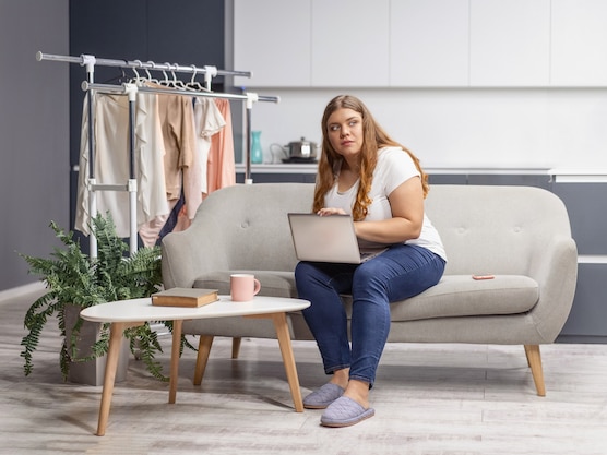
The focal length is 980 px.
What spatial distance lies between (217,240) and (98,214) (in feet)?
1.63

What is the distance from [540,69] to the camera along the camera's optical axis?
6.57m

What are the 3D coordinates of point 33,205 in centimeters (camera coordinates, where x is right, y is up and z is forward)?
(-182, 15, 658)

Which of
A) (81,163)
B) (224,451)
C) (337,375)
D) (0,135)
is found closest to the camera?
(224,451)

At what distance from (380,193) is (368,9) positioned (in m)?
3.63

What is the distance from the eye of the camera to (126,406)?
3170 millimetres

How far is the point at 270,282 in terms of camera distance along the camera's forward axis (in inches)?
135

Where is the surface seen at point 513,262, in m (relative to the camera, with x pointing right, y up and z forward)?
(0.80, -0.13, 3.74)

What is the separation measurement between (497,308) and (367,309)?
502 mm

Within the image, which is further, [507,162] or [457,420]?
[507,162]

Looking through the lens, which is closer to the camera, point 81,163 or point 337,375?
point 337,375

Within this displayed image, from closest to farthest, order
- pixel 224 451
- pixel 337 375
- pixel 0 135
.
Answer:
pixel 224 451, pixel 337 375, pixel 0 135

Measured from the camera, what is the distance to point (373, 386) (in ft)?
11.5

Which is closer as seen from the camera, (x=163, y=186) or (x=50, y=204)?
(x=163, y=186)

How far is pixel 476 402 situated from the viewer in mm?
3259

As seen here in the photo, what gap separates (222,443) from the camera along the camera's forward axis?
2.73m

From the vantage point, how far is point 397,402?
10.7ft

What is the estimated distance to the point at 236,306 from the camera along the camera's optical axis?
2906 mm

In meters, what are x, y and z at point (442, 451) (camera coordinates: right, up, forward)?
(0.38, -0.61, 2.66)

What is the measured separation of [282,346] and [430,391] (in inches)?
26.8

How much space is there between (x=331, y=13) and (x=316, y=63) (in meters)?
0.36

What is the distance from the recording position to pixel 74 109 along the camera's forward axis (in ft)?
23.1

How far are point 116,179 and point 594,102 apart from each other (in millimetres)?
3618
